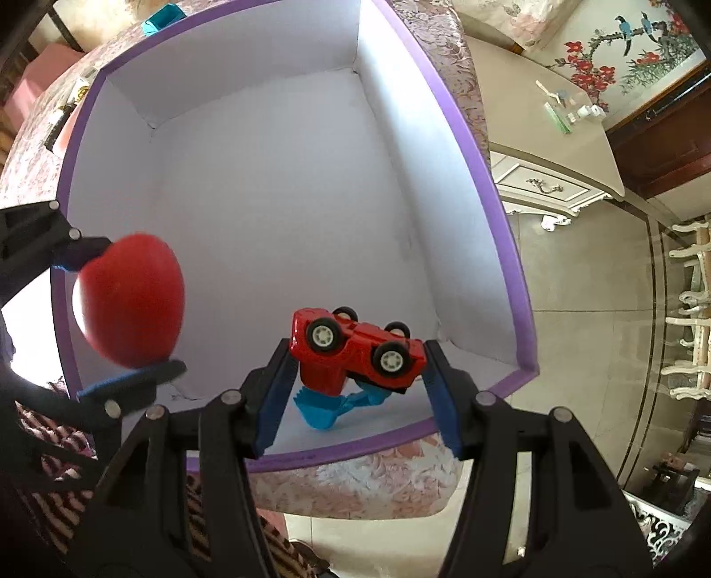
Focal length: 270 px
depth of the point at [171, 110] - 20 cm
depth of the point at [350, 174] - 21 cm
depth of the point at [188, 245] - 20 cm
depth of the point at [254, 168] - 21 cm
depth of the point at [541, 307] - 93 cm
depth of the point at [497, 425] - 6 cm
